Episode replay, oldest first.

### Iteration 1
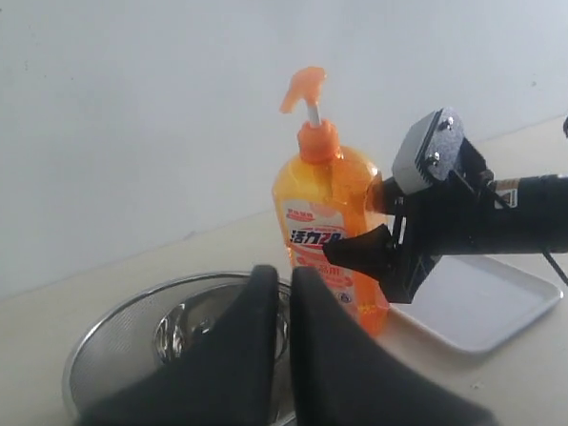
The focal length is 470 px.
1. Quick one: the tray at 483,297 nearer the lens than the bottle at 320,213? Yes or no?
No.
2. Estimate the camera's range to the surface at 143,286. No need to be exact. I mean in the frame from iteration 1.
598 millimetres.

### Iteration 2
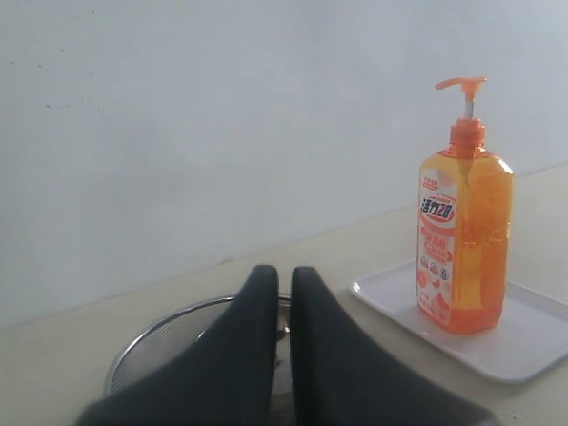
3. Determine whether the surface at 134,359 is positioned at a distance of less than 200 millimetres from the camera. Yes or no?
No.
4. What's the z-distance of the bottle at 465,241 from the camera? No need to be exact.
476 millimetres.
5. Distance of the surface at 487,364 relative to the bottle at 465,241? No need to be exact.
121 millimetres.
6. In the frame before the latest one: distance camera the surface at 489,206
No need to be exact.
322 millimetres.
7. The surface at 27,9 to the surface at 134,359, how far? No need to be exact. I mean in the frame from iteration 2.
403 millimetres.
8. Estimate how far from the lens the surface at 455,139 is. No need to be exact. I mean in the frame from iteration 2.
482 millimetres.
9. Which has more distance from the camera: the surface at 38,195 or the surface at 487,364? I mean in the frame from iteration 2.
The surface at 38,195.
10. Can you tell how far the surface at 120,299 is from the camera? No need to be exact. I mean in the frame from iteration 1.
575 millimetres.
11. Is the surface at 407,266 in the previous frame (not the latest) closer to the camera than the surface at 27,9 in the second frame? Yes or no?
Yes.
